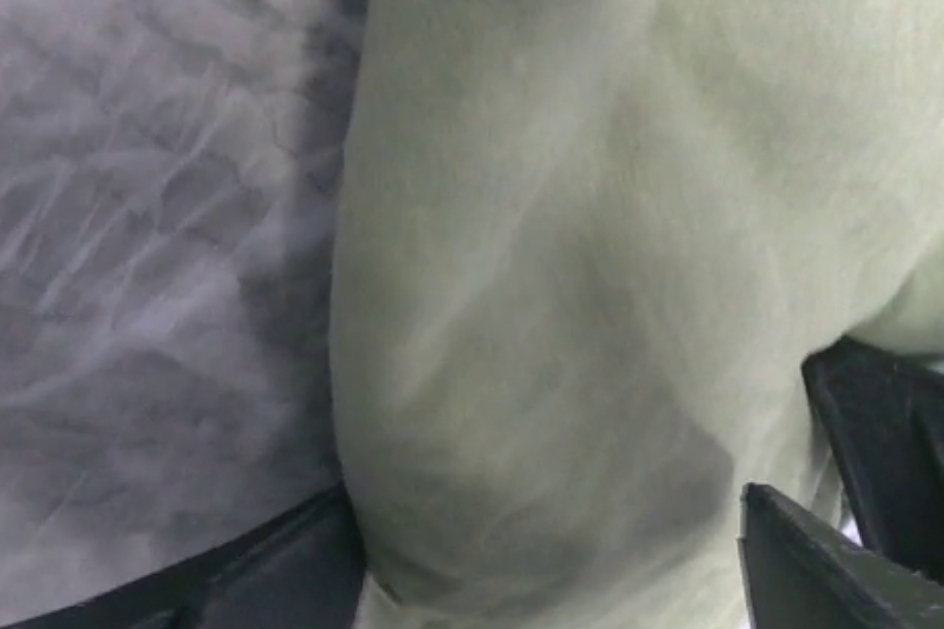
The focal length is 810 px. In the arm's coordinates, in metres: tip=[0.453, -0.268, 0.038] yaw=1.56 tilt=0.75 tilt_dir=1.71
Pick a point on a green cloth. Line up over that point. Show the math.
Green cloth: pixel (675, 145)
Spot straight below the gripper: (550, 494)
Offset right in the picture ≈ 0.029 m
Offset up in the picture ≈ 0.058 m
Picture right, in the arm's axes = (cos(yaw), sin(yaw)) = (cos(1.56), sin(1.56)) = (0.011, 1.000)
Picture up, in the arm's axes = (-sin(yaw), cos(yaw)) = (-1.000, 0.011)
Move = offset right * picture right + offset up * picture up = 0.029 * (0.011, 1.000) + 0.058 * (-1.000, 0.011) = (-0.058, 0.030) m
New position = tip + move = (0.453, -0.268) + (-0.058, 0.030) = (0.395, -0.238) m
Length of the move = sqrt((-0.058)^2 + 0.030^2) = 0.065 m
Lined up to begin with (within 0.02 m)? 0.065 >= 0.02, so no
